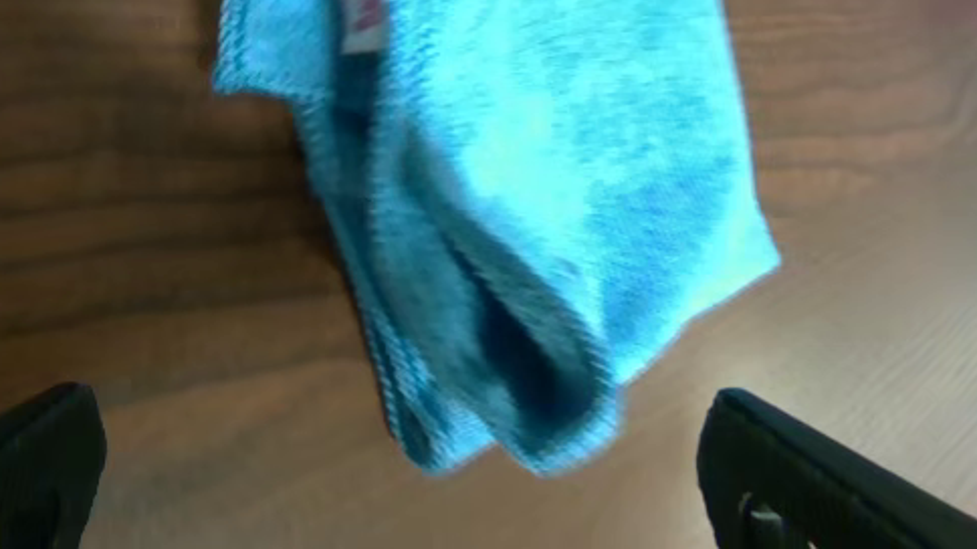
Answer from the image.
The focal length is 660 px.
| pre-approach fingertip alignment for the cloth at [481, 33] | 1.8 cm to the right; 4.1 cm up |
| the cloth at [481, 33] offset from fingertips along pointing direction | 6.5 cm |
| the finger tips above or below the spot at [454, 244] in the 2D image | below |
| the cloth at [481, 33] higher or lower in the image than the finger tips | higher |
